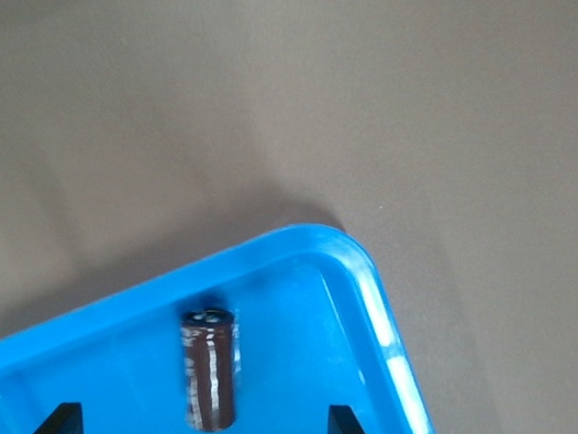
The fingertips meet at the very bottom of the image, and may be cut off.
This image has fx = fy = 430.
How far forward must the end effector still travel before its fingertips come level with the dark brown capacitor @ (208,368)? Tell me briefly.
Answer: Still 5.6 cm.
